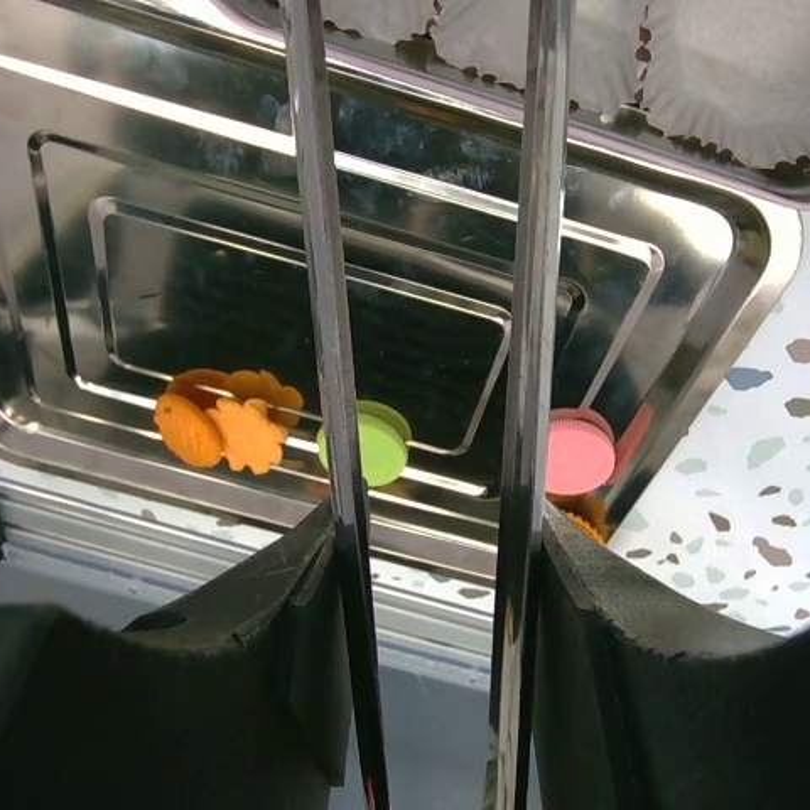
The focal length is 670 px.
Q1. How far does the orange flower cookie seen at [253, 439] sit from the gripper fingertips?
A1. The orange flower cookie seen at [253, 439] is 192 millimetres away.

